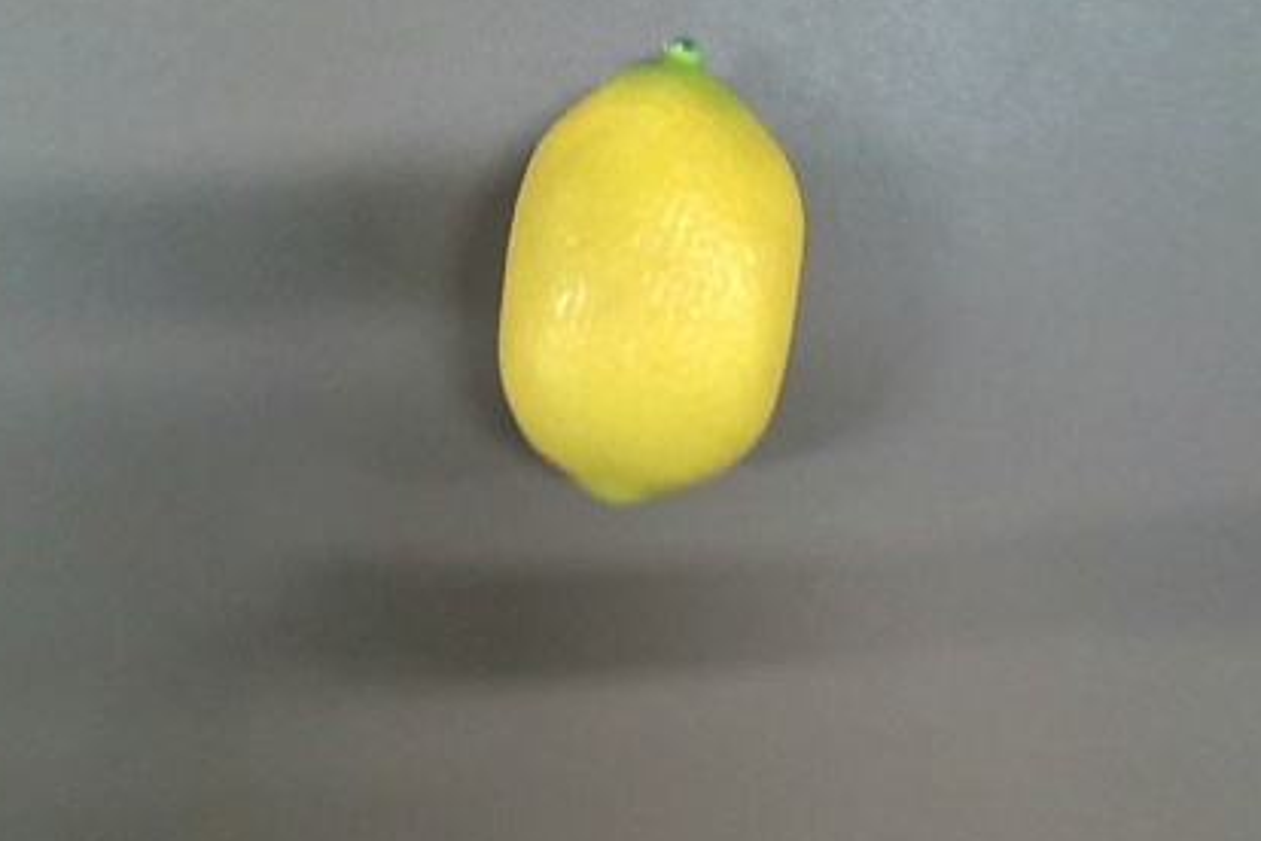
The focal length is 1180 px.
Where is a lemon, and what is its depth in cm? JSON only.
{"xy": [653, 284], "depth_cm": 21.2}
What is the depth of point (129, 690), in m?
0.301
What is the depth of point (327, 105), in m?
0.259
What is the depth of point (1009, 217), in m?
0.265
